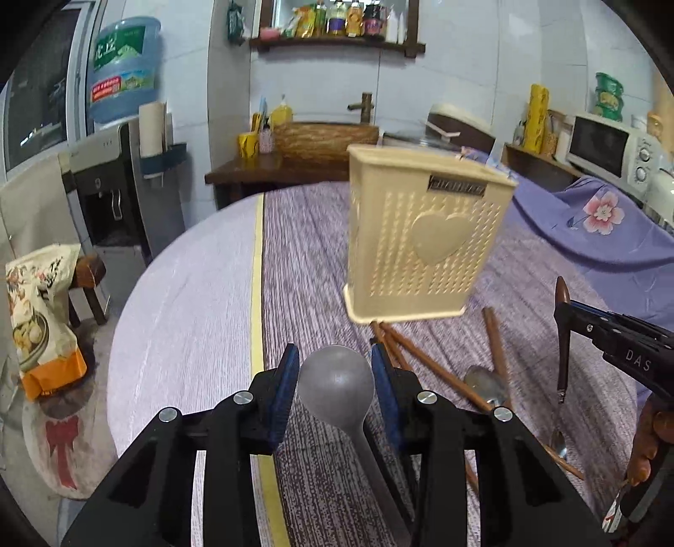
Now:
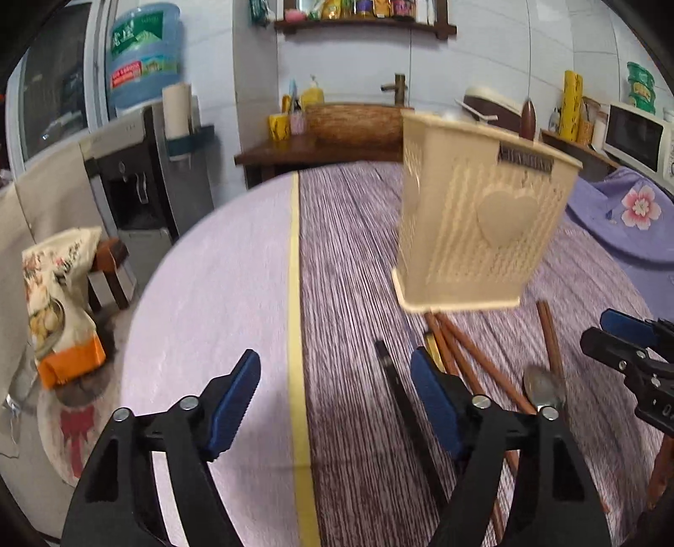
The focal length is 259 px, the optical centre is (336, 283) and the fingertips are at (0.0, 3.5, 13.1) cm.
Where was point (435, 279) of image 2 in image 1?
[378, 294]
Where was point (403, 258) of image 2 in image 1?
[350, 275]
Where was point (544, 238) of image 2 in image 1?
[482, 253]
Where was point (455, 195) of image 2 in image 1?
[390, 220]
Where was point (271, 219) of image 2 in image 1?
[236, 239]
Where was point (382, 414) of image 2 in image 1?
[332, 410]
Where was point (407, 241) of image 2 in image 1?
[352, 261]
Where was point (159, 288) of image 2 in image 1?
[136, 305]
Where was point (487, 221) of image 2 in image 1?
[421, 241]
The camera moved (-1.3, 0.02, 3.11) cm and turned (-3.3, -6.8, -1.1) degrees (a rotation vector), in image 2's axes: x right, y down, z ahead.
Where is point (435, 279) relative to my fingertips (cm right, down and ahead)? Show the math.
In image 1: (378, 294)
Lens distortion: too large to triangulate
Estimated depth ≈ 19.1 cm
Right of the camera ≈ 7.7 cm
Down from the camera ≈ -0.3 cm
Offset = (right, down, depth) - fingertips = (7.7, -0.3, 19.1) - (0.0, 3.5, 13.1) = (7.7, -3.8, 6.0) cm
Is that point where the fingertips would close? no
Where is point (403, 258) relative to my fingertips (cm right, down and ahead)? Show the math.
In image 1: (350, 275)
Lens distortion: too large to triangulate
Estimated depth ≈ 21.6 cm
Right of the camera ≈ 5.7 cm
Down from the camera ≈ -2.2 cm
Offset = (right, down, depth) - fingertips = (5.7, -2.2, 21.6) - (0.0, 3.5, 13.1) = (5.7, -5.7, 8.5) cm
Is that point where the fingertips would close? no
